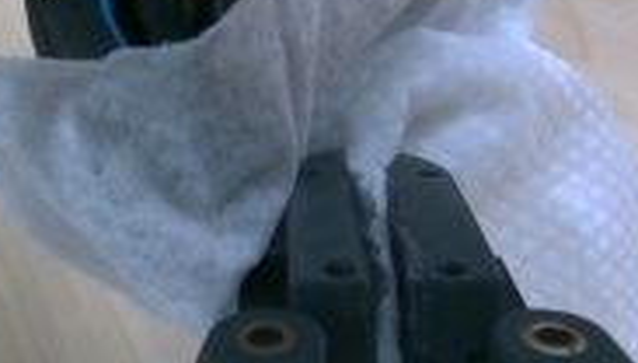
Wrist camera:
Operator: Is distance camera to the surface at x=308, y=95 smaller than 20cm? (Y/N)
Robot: Y
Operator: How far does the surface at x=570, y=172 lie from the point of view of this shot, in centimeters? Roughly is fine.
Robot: Roughly 13cm from the viewpoint.
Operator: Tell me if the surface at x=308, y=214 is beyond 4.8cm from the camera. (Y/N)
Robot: Y
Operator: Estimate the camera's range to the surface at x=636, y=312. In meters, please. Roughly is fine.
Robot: About 0.13m from the camera.
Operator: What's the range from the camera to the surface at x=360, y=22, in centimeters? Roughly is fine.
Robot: Maybe 12cm.
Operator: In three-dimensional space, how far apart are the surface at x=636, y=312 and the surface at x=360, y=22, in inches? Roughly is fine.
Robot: 3in
